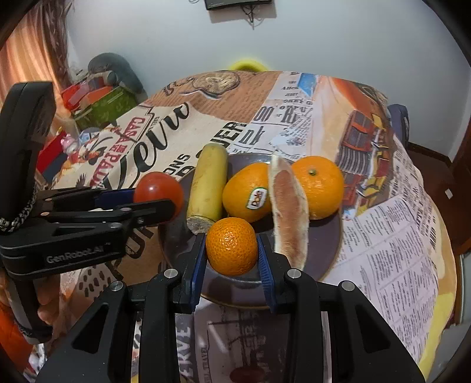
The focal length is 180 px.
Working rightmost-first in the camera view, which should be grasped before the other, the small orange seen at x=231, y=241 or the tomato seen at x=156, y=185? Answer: The small orange
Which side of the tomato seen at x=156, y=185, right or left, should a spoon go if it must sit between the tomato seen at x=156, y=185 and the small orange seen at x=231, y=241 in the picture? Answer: Right
